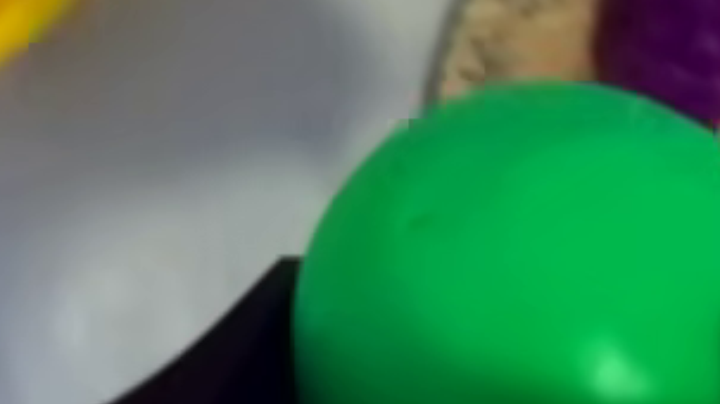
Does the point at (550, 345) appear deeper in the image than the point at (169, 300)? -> no
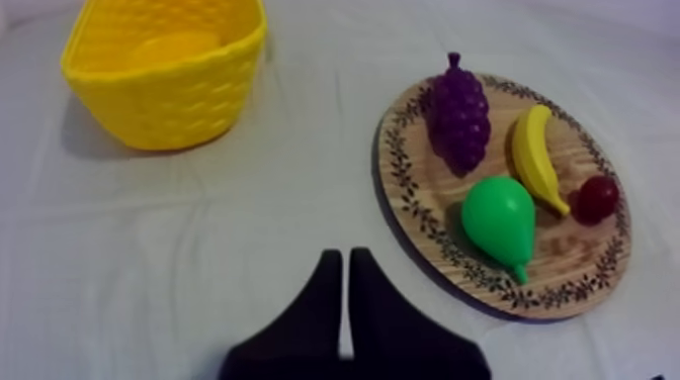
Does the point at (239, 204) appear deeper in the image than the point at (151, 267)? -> yes
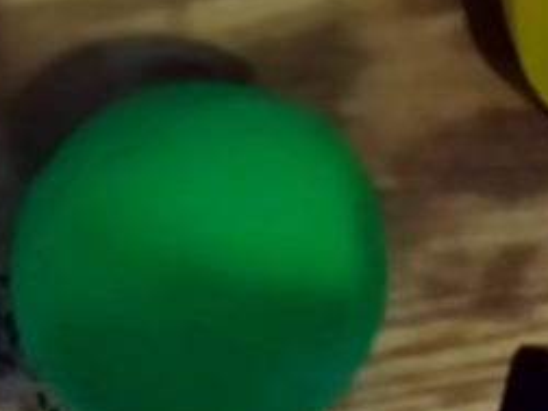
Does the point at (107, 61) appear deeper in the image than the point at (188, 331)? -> yes
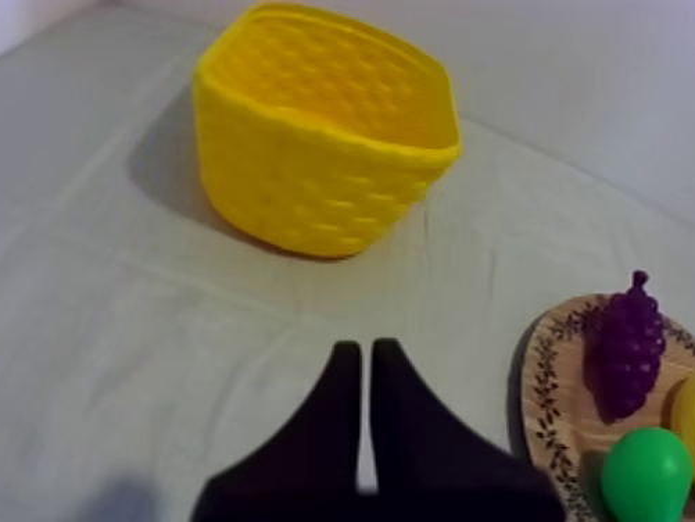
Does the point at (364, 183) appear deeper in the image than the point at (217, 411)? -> yes
